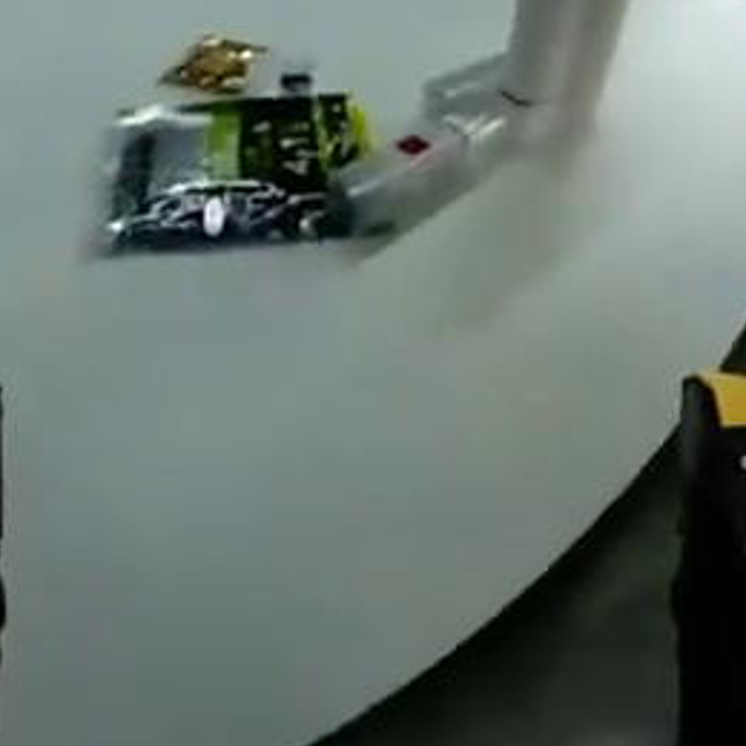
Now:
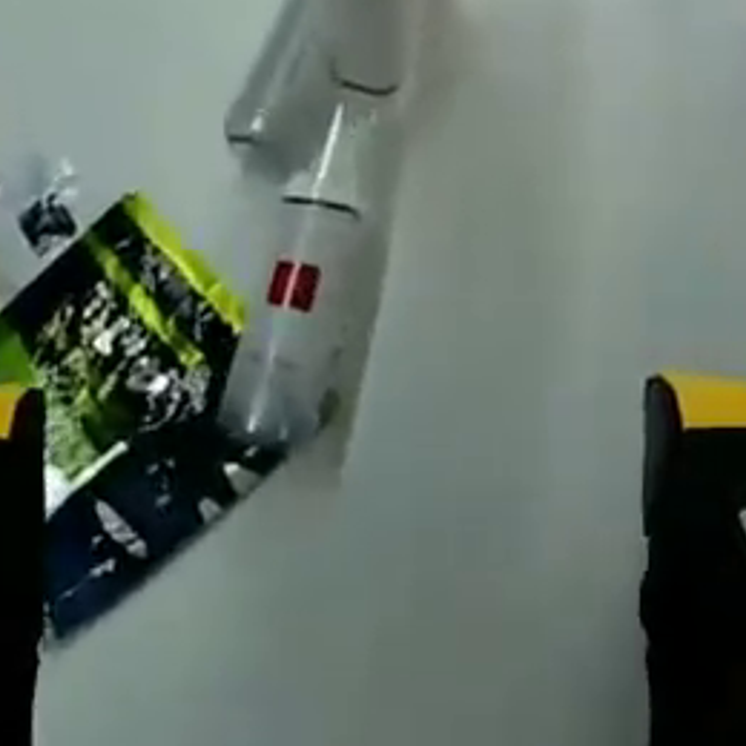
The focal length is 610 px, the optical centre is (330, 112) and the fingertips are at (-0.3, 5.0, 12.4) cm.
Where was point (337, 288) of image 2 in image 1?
[433, 166]
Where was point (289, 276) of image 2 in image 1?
[412, 142]
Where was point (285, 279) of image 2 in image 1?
[408, 142]
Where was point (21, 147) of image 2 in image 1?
[297, 48]
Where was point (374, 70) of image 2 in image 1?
[519, 85]
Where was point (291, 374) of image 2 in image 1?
[381, 191]
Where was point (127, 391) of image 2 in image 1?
[282, 166]
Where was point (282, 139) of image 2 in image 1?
[457, 104]
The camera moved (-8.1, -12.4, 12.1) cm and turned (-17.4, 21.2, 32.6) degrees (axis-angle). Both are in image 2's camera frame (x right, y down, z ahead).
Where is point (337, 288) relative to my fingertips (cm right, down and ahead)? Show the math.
In image 1: (433, 166)
Lens distortion: small
Without the rotation = (433, 166) rotated by (17.4, -21.2, -32.6) degrees = (174, -15)
Disparity in y = -15 − 288 = -303 px
Pixels from centre = -15 − 112 = -127 px
Depth = (focal length × move down − pixels from centre × move ahead) ÷ disparity = (610 × (-12.4) − (-127) × 12.1) ÷ (-303) = (-7564 − (-1536.7)) ÷ (-303) = -6027.3 ÷ (-303) = 19.9 cm
Right of the camera ≈ 0.2 cm
Down from the camera ≈ 5.9 cm
From the fingertips = (right, down, depth) − fingertips = (0.2, 5.9, 19.9) − (-0.3, 5.0, 12.4) = (0.5, 0.9, 7.5) cm
Is that point where the fingertips would close? no
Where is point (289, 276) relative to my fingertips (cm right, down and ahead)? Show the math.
In image 1: (412, 142)
Lens distortion: small
Without the rotation = (412, 142) rotated by (17.4, -21.2, -32.6) degrees = (141, -26)
Disparity in y = -26 − 276 = -302 px
Pixels from centre = -26 − 112 = -138 px
Depth = (focal length × move down − pixels from centre × move ahead) ÷ disparity = (610 × (-12.4) − (-138) × 12.1) ÷ (-302) = (-7564 − (-1669.8)) ÷ (-302) = -5894.2 ÷ (-302) = 19.5 cm
Right of the camera ≈ -1.4 cm
Down from the camera ≈ 5.4 cm
From the fingertips = (right, down, depth) − fingertips = (-1.4, 5.4, 19.5) − (-0.3, 5.0, 12.4) = (-1.1, 0.4, 7.1) cm
Is that point where the fingertips would close? no
